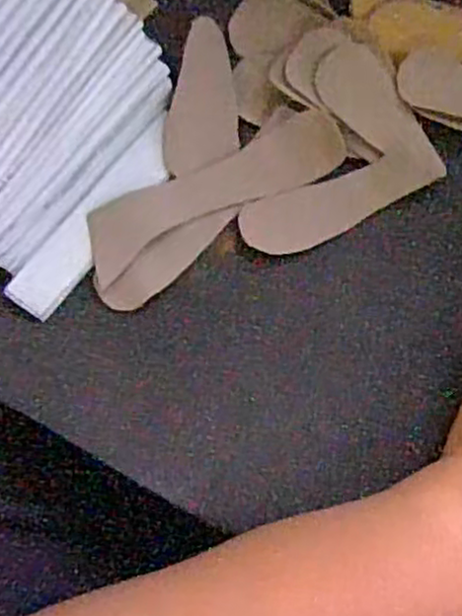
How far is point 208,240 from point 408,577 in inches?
6.32

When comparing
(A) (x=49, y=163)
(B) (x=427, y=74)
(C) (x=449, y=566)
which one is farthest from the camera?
(B) (x=427, y=74)

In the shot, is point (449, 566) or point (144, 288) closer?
point (449, 566)

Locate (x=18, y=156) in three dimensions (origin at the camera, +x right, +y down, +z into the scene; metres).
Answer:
(-0.080, -0.057, 0.280)

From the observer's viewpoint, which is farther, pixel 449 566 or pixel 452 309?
pixel 452 309

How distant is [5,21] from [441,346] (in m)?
0.211

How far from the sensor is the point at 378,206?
1.023 ft

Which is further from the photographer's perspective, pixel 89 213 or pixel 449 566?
pixel 89 213

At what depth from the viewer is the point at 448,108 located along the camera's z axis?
0.318 metres

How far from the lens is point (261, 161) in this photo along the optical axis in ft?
1.043

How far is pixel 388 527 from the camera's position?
0.260 m

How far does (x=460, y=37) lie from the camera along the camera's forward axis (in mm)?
326

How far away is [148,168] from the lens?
319mm

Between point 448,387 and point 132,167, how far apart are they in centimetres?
16.7

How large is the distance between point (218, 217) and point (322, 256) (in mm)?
49

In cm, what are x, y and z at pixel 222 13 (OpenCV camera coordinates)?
(-0.3, -13.4, 33.0)

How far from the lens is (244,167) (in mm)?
318

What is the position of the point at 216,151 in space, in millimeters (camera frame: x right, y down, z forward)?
(-6, -69, 319)

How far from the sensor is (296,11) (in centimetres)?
32.3

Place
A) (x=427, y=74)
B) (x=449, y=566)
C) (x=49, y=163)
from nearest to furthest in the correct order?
(x=449, y=566) < (x=49, y=163) < (x=427, y=74)

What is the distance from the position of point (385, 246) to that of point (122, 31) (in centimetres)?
14.0

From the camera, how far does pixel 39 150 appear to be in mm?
287

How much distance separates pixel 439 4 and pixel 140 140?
15.3cm
